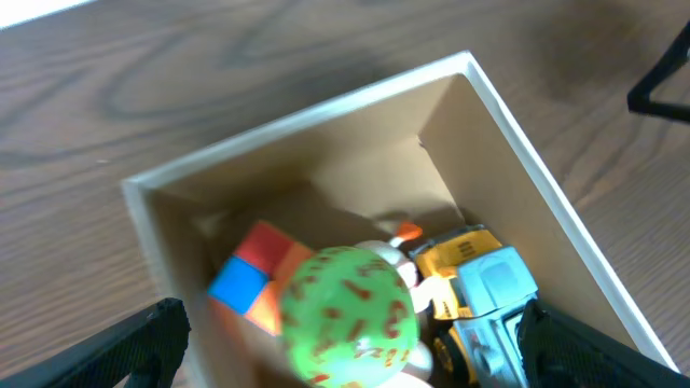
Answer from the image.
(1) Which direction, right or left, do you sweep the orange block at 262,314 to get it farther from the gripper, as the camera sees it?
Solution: left
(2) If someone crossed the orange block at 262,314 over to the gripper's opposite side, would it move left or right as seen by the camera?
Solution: right
